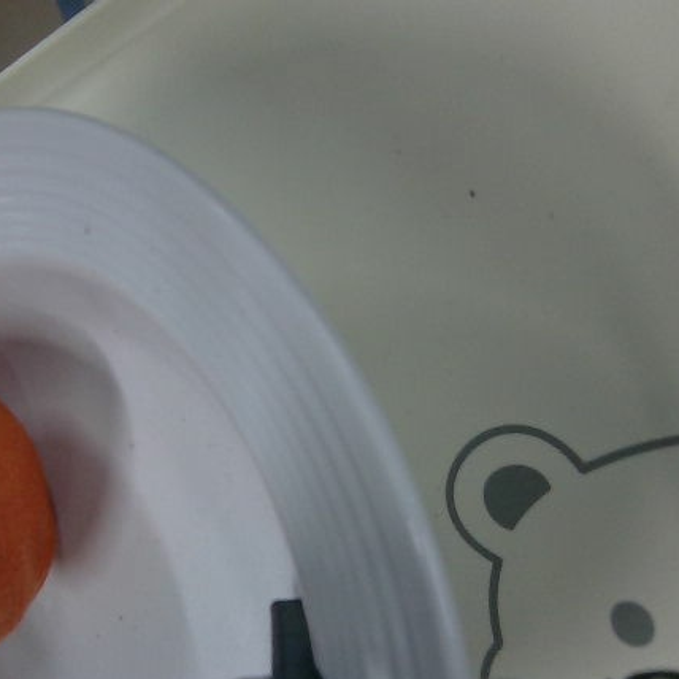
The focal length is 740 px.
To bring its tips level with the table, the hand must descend 1.8 inches.
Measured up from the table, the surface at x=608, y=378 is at 0.0 inches.
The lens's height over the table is 7.2 inches.
